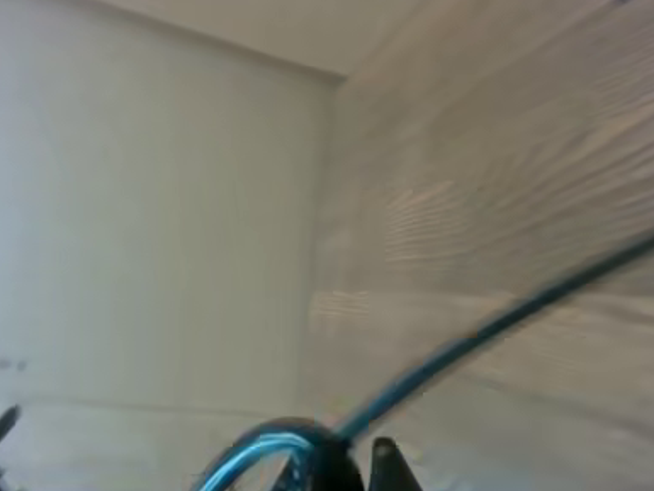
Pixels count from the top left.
1. What's the straight distance from the cardboard wall seen at <80, 196> over to the spot at <484, 272>?
67.7 cm
2. how much further back is the spot at <484, 272> compared to the spot at <641, 50>
13.3 cm
3. What depth does the camera see the cardboard wall seen at <80, 196> at?
89.4 cm
4. Report the point-to-point distance between the spot at <383, 237> and the spot at <425, 270>.
13.5 cm
5. What depth does the camera see the spot at <374, 196> at?
76.5 cm
6. What's the depth of the spot at <216, 167> in this frame?
96.5 cm
7. Out of the spot at <383, 237> and the spot at <425, 270>, which is closer in?
The spot at <425, 270>
8. What is the depth value of the spot at <99, 344>?
88.7 cm
